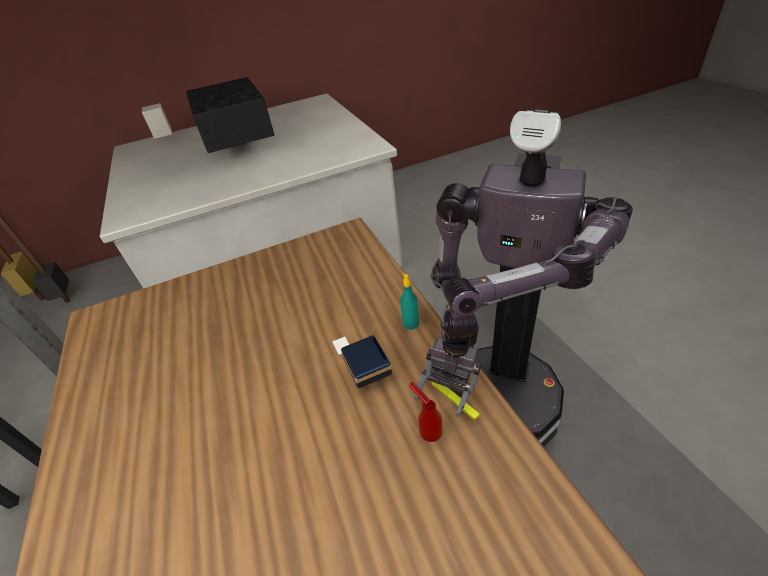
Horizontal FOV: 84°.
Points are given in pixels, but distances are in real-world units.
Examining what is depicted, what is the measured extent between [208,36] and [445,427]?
323.6 cm

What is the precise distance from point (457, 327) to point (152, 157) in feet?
8.932

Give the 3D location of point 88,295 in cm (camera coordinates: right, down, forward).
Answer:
(-230.7, 5.9, 333.8)

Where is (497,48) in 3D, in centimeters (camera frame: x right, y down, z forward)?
(107.2, -226.3, 404.0)

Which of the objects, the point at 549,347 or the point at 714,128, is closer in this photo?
the point at 549,347

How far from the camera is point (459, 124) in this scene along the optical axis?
434.8cm

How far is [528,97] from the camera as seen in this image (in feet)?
14.750

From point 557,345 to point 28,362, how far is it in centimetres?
339.3

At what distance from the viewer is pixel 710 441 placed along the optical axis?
1958 mm

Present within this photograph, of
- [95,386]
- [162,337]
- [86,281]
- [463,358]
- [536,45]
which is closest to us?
[463,358]

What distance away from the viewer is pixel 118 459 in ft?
4.167

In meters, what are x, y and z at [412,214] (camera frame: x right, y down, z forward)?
(0.246, -0.635, 3.693)

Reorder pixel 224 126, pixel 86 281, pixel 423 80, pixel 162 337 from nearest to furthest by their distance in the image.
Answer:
1. pixel 162 337
2. pixel 224 126
3. pixel 86 281
4. pixel 423 80

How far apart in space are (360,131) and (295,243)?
1.157 metres

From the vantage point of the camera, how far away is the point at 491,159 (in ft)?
14.107

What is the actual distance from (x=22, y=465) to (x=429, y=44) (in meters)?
4.136

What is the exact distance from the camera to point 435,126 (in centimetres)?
425.1

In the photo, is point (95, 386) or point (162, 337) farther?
point (162, 337)

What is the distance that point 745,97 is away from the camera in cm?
473.2

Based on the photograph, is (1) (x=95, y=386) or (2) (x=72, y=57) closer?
(1) (x=95, y=386)

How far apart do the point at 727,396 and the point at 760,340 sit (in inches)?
19.32

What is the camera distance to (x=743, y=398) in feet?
6.875

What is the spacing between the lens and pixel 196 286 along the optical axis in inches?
73.32
